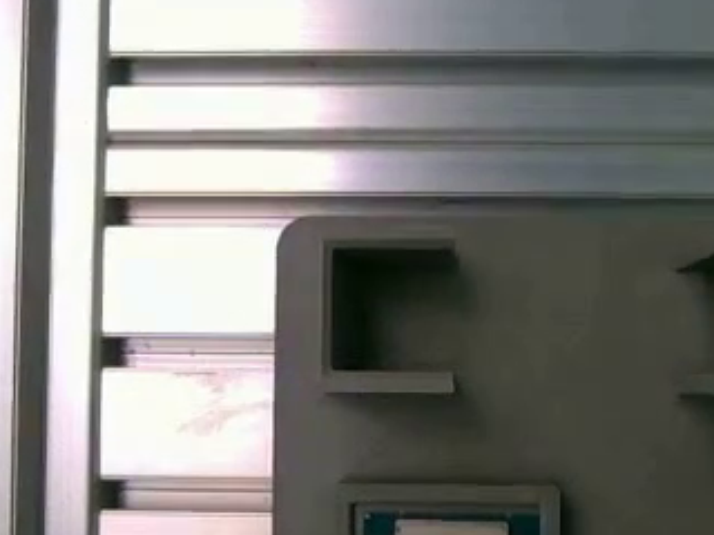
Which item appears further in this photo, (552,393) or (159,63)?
(159,63)

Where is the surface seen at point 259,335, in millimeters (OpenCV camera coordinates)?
(-27, 19, 250)

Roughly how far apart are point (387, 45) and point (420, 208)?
4.7 centimetres

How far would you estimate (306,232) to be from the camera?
0.245m

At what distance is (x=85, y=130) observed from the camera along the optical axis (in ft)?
0.851

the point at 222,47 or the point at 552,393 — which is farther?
the point at 222,47

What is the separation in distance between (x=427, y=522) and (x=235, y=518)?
2.26 inches

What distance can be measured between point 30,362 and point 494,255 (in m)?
0.133

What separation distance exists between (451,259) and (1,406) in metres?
0.133

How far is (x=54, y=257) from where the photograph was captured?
256 millimetres

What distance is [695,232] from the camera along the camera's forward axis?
0.775ft

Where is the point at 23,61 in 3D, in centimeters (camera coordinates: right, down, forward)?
(-9.5, -5.8, 26.2)

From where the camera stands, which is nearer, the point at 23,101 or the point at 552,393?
the point at 552,393

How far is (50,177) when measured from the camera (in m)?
0.259

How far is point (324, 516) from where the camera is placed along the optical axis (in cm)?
23.4

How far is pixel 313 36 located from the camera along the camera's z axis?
257 millimetres

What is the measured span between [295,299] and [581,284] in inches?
3.05

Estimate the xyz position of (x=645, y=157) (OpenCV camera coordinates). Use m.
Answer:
(0.081, -0.031, 0.246)

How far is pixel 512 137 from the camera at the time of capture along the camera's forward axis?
9.85 inches

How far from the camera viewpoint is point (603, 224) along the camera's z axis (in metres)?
0.239

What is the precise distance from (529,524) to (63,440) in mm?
131
